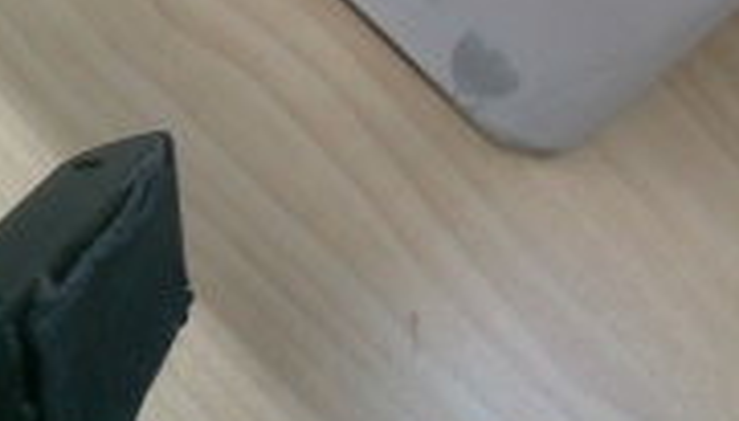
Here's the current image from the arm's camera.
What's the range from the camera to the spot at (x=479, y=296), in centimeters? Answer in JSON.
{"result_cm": 21.6}
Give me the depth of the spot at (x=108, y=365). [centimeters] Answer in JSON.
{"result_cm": 8.0}
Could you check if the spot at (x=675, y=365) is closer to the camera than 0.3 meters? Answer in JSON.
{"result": true}
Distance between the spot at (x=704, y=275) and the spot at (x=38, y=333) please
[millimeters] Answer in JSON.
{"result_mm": 205}
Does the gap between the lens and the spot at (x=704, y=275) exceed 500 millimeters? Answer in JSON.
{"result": false}
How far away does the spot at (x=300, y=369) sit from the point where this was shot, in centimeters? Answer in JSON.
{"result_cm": 19.9}
